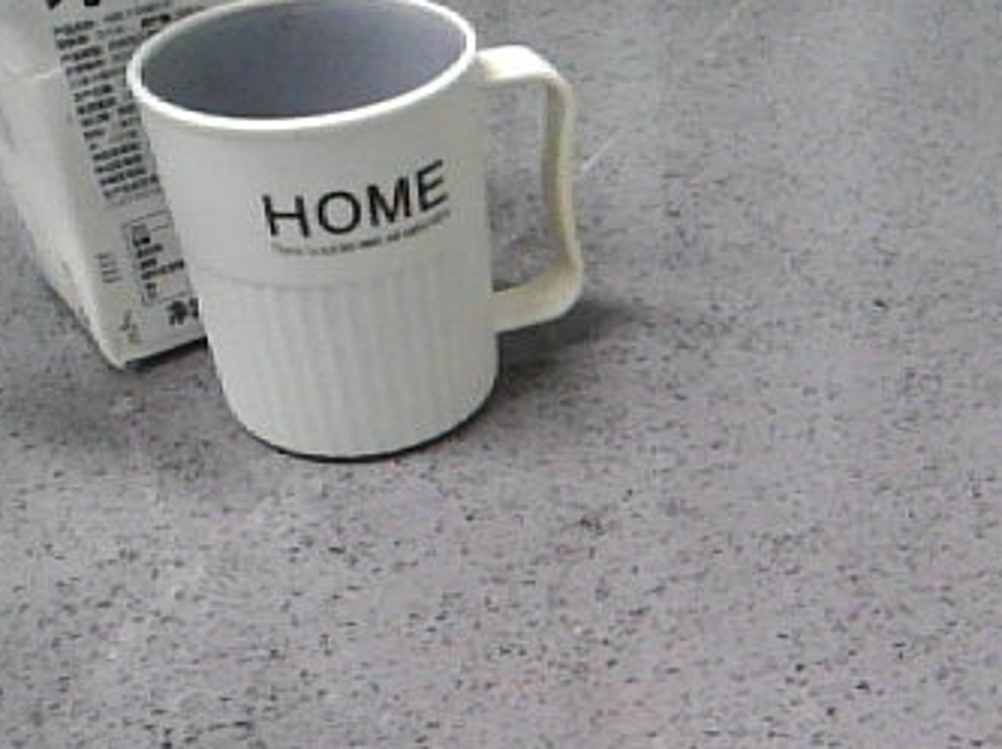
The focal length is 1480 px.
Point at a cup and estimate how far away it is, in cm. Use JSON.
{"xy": [317, 133], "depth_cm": 33.0}
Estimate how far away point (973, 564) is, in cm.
36.2
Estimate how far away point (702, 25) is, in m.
0.61
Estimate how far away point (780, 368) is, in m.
0.43
